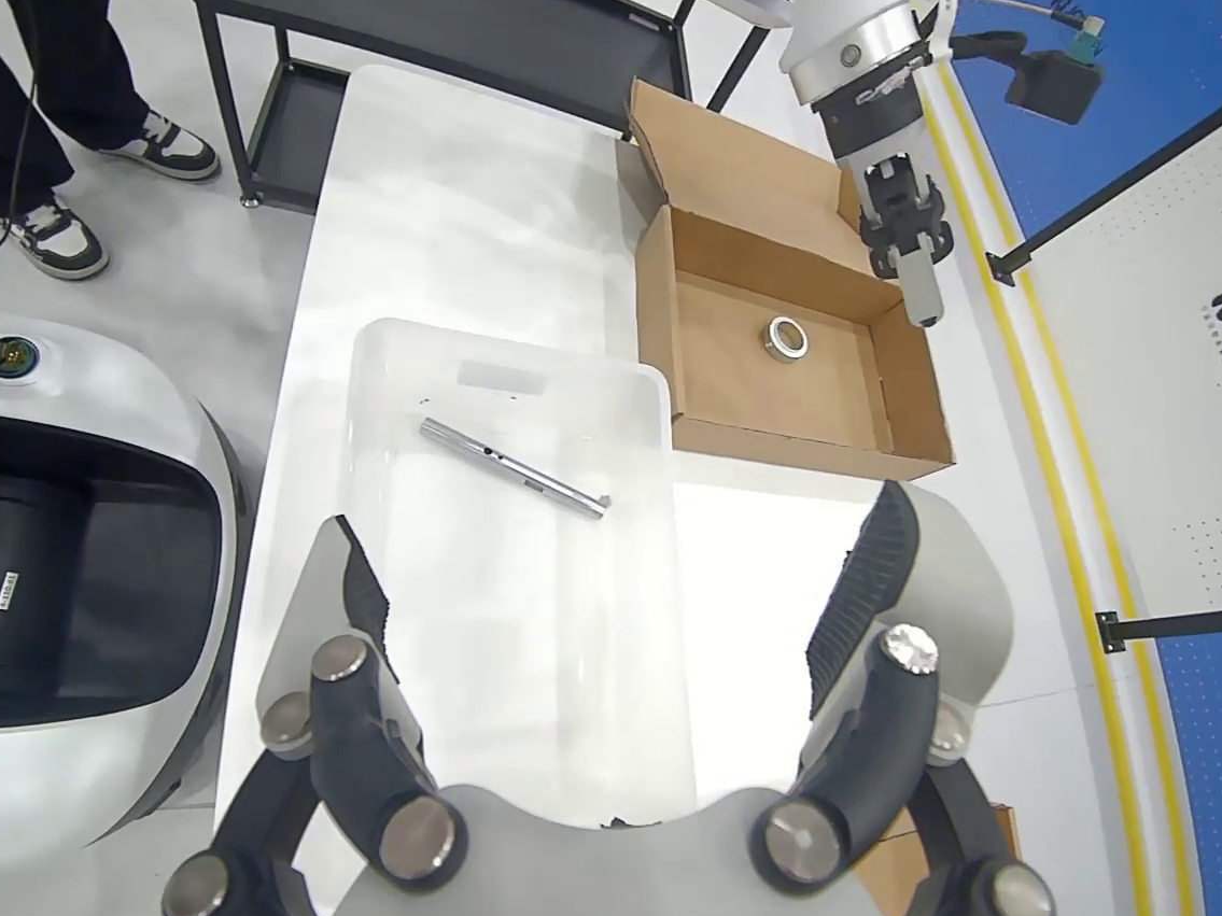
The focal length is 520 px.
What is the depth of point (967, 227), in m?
2.20
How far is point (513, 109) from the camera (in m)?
0.53
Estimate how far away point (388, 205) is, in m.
0.44
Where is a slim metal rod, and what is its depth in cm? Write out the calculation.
Position in the image: (516, 467)
Edges: (421, 426), (605, 510)
Size in the image = √((605 − 421)² + (510 − 426)²) = 202 px
Actual size ≈ 15.2 cm
Distance = focal length × actual size / size in the image = 520 × 15.2 / 202 = 39.1 cm
